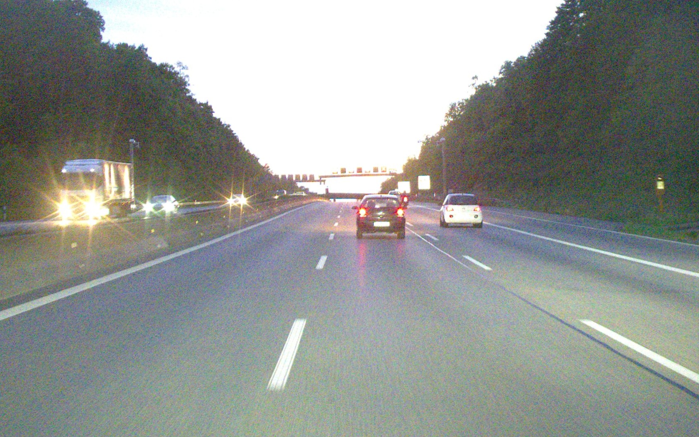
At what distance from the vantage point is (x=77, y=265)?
24.7 meters

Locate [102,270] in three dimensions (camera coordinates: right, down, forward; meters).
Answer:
(-4.65, 0.97, 26.82)

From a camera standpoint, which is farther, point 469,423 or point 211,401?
point 211,401

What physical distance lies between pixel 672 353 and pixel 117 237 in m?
17.7

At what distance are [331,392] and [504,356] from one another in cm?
303

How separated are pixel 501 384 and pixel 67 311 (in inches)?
321

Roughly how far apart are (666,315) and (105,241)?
13.3m

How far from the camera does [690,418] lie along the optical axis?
387 inches

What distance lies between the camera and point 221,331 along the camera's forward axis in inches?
615

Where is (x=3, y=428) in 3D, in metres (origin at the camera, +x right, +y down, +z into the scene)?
(-2.23, 1.34, 9.17)

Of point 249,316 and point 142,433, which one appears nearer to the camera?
point 142,433

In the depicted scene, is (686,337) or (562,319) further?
(562,319)

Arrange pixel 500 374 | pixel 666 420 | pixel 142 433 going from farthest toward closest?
1. pixel 500 374
2. pixel 666 420
3. pixel 142 433

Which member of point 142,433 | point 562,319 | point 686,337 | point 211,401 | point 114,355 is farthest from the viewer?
point 562,319

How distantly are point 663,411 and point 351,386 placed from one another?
97.9 inches

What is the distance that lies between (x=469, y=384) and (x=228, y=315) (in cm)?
654

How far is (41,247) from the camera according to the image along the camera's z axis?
22.5 meters

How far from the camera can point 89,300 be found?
19.7m

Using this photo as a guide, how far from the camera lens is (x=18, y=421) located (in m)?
9.48

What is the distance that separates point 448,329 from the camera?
52.5 feet

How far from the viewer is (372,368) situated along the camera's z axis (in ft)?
40.7

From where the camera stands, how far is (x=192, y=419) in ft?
31.7

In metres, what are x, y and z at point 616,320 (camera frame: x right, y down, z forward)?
(3.28, 1.24, 17.47)
